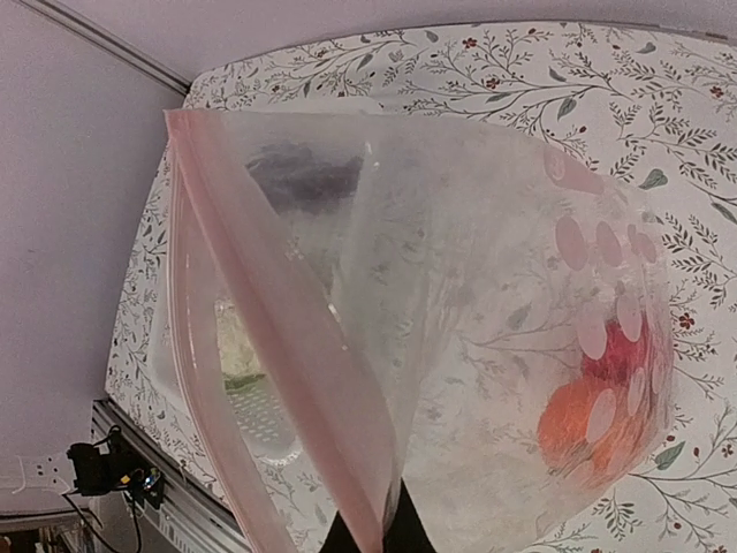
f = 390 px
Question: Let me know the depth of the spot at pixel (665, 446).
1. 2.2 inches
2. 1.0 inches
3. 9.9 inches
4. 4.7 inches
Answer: 3

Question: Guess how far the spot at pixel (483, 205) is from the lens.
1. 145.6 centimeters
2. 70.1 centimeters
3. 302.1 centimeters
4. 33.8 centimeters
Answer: 4

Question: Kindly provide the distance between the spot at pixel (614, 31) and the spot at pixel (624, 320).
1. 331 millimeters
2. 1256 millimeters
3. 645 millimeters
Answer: 1

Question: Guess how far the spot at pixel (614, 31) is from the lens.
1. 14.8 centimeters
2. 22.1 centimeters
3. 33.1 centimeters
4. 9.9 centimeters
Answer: 3

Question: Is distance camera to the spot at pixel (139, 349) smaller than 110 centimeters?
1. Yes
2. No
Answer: 1

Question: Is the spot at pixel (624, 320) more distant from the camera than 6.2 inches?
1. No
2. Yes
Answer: 2

